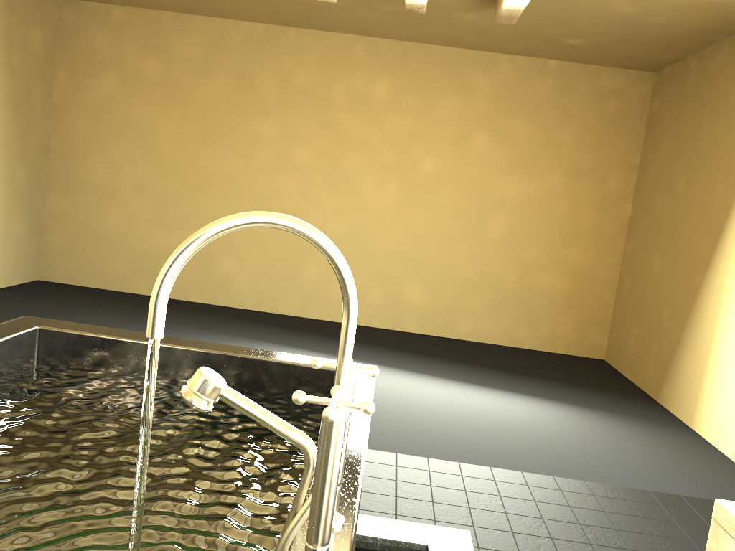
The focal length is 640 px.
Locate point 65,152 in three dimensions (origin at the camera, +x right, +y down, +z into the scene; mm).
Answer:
(-2864, -1076, 6039)

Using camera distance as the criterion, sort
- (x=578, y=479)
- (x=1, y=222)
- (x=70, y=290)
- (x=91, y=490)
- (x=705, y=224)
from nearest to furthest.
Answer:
(x=91, y=490) < (x=578, y=479) < (x=705, y=224) < (x=1, y=222) < (x=70, y=290)

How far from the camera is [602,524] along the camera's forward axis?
2.69 m

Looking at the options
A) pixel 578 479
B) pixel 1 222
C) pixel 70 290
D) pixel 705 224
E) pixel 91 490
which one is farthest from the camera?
pixel 70 290

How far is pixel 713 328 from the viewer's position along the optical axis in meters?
4.11

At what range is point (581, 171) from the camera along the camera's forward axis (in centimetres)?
583

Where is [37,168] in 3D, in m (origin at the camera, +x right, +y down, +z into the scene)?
(-3.07, -0.90, 5.92)

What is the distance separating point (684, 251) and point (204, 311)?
4.01m

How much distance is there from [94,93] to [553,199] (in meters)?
4.39

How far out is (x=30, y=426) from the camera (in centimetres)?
142

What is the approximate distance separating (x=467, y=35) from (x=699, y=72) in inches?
71.2

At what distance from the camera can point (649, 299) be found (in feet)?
16.9

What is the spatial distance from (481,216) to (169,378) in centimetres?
448

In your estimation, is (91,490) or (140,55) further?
(140,55)

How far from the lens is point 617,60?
215 inches

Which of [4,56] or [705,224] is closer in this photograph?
[705,224]

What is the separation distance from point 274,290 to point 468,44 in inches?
113

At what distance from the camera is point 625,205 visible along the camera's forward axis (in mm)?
5842

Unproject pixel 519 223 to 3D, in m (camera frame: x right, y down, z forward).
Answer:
(1.41, -0.39, 5.91)

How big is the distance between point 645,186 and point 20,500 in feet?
18.1

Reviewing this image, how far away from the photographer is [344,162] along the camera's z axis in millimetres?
5926

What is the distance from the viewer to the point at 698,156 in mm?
4645
